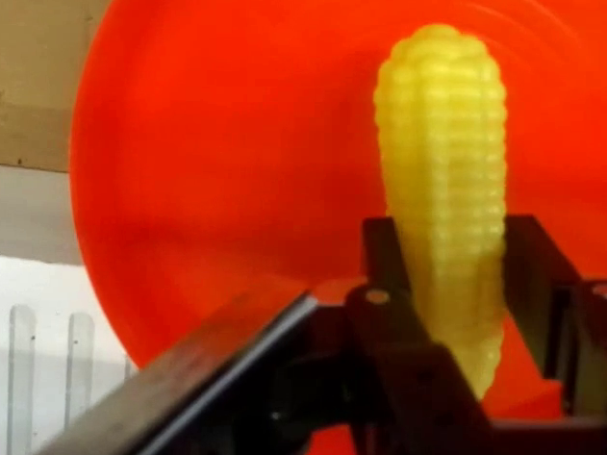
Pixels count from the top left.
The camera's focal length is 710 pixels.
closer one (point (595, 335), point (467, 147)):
point (595, 335)
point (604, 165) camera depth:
19.5 cm
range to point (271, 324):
11.6 cm
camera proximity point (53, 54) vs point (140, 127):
point (140, 127)
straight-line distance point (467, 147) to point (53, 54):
20.7 cm
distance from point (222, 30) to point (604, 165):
11.4 cm
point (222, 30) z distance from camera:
19.7 cm
